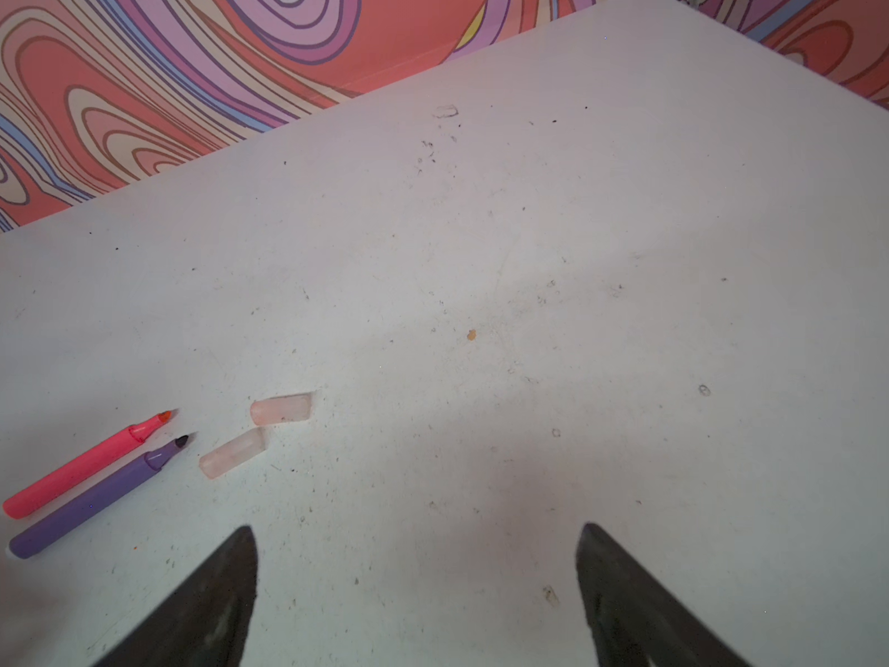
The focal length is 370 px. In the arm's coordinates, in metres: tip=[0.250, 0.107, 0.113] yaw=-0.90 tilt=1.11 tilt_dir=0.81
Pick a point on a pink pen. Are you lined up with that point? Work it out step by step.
Pink pen: at (26, 501)
Where the gripper would land if lowered vertically: (466, 579)
Error right in the picture ≈ -0.295 m
Error up in the picture ≈ 0.049 m
Picture right, in the arm's axes = (cos(yaw), sin(yaw)) = (cos(-0.90), sin(-0.90)) = (0.622, -0.783)
Picture up, in the arm's axes = (-sin(yaw), cos(yaw)) = (0.783, 0.622)
Move = error right × picture right + error up × picture up = -0.295 × (0.622, -0.783) + 0.049 × (0.783, 0.622) = (-0.145, 0.261) m
New position = tip + move = (0.250, 0.107) + (-0.145, 0.261) = (0.105, 0.368) m
Length of the move = √((-0.145)² + 0.261²) = 0.299 m
Lined up (within 0.02 m)? 0.299 ≥ 0.02, so no
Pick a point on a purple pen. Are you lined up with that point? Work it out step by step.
Purple pen: at (141, 468)
Where the gripper would land if lowered vertically: (466, 579)
Error right in the picture ≈ -0.205 m
Error up in the picture ≈ 0.062 m
Picture right, in the arm's axes = (cos(yaw), sin(yaw)) = (cos(-0.90), sin(-0.90)) = (0.622, -0.783)
Picture up, in the arm's axes = (-sin(yaw), cos(yaw)) = (0.783, 0.622)
Move = error right × picture right + error up × picture up = -0.205 × (0.622, -0.783) + 0.062 × (0.783, 0.622) = (-0.079, 0.199) m
New position = tip + move = (0.250, 0.107) + (-0.079, 0.199) = (0.171, 0.306) m
Length of the move = √((-0.079)² + 0.199²) = 0.214 m
Lined up (within 0.02 m)? 0.214 ≥ 0.02, so no
